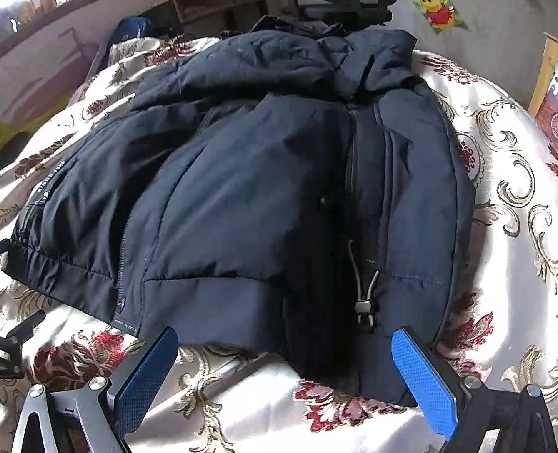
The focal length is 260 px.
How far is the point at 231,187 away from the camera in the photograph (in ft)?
0.48

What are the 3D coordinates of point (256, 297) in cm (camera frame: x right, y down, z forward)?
(-1.0, 3.3, 11.6)

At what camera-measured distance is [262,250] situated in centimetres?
12.6

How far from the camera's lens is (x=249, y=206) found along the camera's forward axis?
0.452 feet

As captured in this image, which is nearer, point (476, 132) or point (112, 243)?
point (112, 243)

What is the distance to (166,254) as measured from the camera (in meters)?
0.14

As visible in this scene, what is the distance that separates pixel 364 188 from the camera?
7.39 inches

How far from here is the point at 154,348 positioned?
0.08 metres

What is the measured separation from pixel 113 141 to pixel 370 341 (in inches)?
11.94

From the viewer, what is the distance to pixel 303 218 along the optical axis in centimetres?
14.6

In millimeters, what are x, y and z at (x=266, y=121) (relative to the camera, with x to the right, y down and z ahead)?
(-10, -82, 187)

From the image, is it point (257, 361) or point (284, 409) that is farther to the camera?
point (257, 361)

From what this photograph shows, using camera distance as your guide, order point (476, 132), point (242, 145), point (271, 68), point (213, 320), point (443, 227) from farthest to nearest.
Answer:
point (271, 68) > point (476, 132) > point (242, 145) > point (443, 227) > point (213, 320)

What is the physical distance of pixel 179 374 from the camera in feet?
0.52

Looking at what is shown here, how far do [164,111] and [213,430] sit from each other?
1.095ft

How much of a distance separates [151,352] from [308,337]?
0.09 metres

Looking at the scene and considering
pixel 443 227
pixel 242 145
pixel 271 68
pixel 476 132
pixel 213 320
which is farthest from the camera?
pixel 271 68

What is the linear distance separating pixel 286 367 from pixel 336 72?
0.34m

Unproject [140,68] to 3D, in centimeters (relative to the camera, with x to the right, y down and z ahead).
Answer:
(-35.0, -41.5, 49.2)

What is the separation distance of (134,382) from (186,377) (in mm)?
113

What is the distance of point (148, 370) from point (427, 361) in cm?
10.1

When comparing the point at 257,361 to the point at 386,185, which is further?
the point at 386,185

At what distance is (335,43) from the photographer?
33.5 cm
